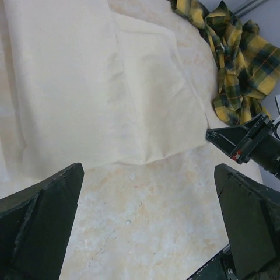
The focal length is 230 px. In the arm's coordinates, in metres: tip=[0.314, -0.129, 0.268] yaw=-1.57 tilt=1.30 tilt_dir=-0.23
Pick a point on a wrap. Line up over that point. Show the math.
Wrap: pixel (75, 76)
Where the gripper would land: (46, 198)
Gap right in the image ≈ -0.003 m
Gap up in the image ≈ 0.170 m
Image right, in the arm's axes = (cos(yaw), sin(yaw)) = (cos(-1.57), sin(-1.57)) = (0.001, -1.000)
Image up, in the arm's axes = (-sin(yaw), cos(yaw)) = (1.000, 0.001)
Move = gap right × image right + gap up × image up = -0.003 × (0.001, -1.000) + 0.170 × (1.000, 0.001) = (0.170, 0.003) m
Goal = tip + move = (0.314, -0.129) + (0.170, 0.003) = (0.484, -0.126) m
Distance to move = √(0.170² + 0.003²) = 0.170 m
Lined up already (within 0.02 m)? 0.170 ≥ 0.02, so no
